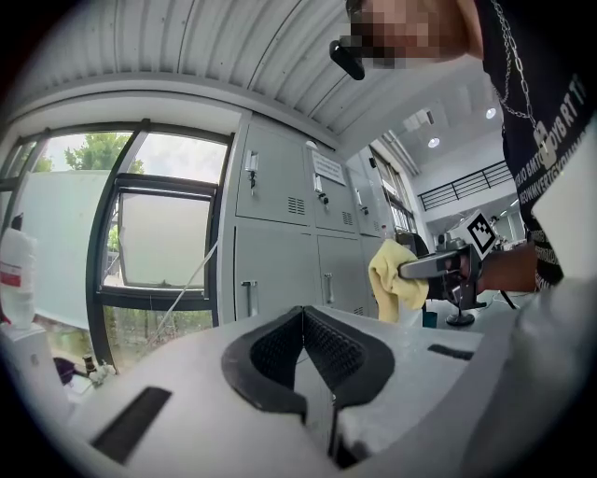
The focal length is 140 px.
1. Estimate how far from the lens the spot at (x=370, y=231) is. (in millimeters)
about 762 mm
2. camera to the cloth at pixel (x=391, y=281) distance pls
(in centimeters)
about 20.2 cm
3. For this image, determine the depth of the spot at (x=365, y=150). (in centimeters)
about 240.4 cm
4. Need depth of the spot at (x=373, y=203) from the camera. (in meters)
about 0.879 m
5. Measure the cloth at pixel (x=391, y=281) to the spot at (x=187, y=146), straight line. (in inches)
about 70.3 in
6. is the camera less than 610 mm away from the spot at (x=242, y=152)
yes
